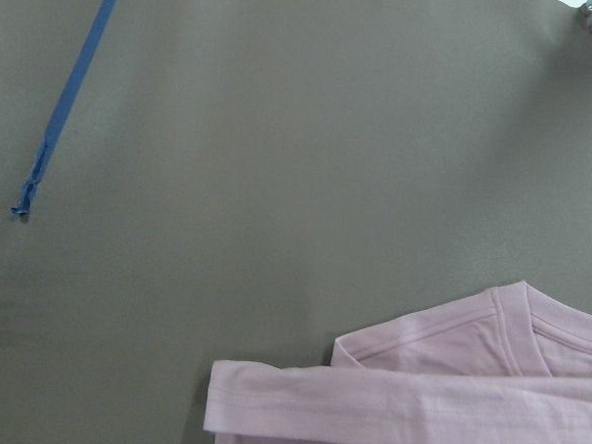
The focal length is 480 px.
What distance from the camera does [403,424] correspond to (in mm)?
248

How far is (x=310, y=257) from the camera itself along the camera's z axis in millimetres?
286

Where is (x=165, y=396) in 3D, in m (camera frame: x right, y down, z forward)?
(-0.069, 0.091, 0.251)

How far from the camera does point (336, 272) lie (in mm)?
284

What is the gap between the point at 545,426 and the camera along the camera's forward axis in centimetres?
25.3

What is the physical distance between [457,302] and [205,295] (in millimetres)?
148

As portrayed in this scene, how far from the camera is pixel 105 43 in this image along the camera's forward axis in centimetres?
34.1

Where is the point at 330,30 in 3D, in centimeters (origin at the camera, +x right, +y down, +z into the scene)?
(2.6, -14.5, 36.0)

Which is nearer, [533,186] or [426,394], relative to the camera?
[426,394]

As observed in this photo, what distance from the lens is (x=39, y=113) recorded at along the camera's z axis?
31.5 centimetres

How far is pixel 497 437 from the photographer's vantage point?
24.9 cm

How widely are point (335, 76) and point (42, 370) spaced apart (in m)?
0.261

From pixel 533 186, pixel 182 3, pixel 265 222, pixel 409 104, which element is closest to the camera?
pixel 265 222

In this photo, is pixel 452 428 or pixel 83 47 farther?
pixel 83 47

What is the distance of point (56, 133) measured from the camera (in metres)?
0.309

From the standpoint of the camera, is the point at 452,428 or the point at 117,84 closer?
the point at 452,428

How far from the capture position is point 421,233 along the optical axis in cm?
29.7

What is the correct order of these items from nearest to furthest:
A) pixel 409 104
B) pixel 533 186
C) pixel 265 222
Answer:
pixel 265 222, pixel 533 186, pixel 409 104

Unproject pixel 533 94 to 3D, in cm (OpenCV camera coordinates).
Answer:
(17.5, -9.4, 34.7)

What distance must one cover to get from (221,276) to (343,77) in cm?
17.0

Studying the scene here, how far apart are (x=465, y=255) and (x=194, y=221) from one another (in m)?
0.168

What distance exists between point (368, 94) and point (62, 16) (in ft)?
0.748

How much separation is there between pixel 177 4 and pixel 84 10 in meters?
0.067
